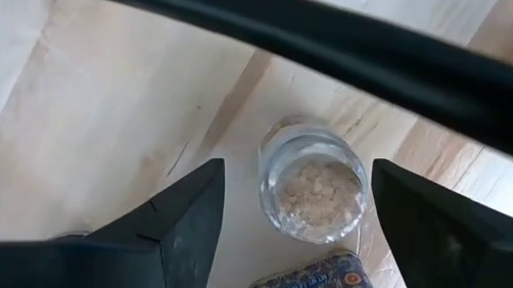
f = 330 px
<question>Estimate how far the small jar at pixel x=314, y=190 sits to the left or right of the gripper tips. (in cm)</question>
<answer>right: 0.4 cm</answer>
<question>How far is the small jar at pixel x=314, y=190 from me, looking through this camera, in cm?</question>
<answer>roughly 10.9 cm</answer>
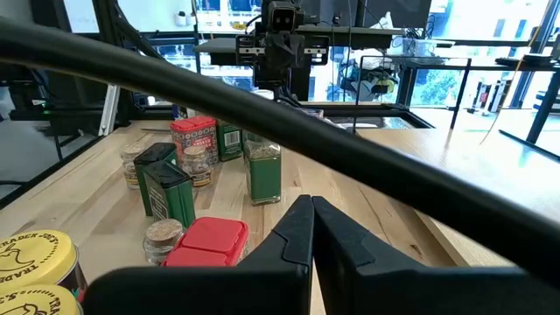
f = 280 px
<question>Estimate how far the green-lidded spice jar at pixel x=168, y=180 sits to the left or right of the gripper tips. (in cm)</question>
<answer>left: 13.3 cm</answer>
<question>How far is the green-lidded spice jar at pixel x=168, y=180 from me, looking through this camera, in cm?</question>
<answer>roughly 29.1 cm</answer>
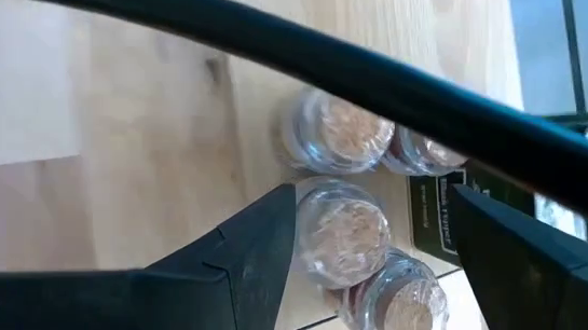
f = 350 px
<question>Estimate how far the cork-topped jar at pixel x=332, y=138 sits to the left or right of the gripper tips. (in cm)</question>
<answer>left: 1.4 cm</answer>
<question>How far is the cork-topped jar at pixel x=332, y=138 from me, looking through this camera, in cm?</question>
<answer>roughly 13.0 cm</answer>
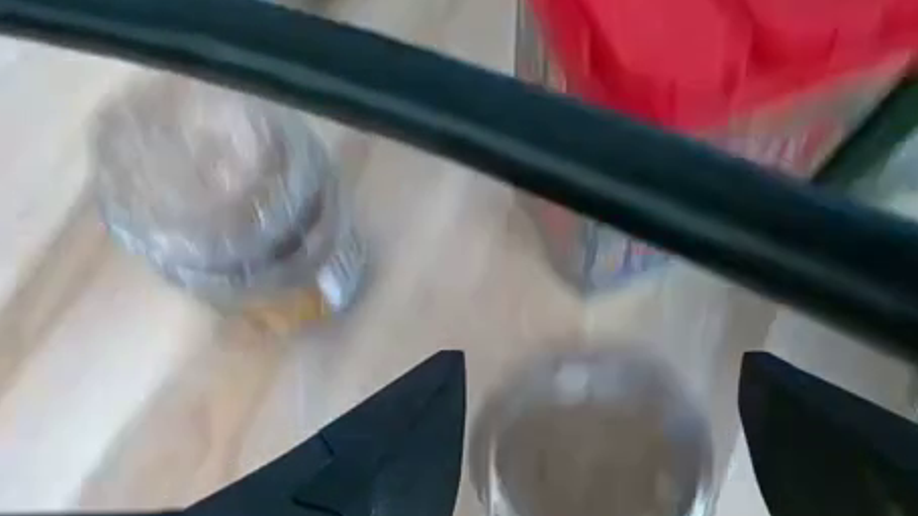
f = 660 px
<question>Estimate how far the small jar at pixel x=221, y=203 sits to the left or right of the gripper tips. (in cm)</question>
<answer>left: 6.6 cm</answer>
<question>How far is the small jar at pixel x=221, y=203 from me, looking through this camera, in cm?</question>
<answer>roughly 10.9 cm</answer>
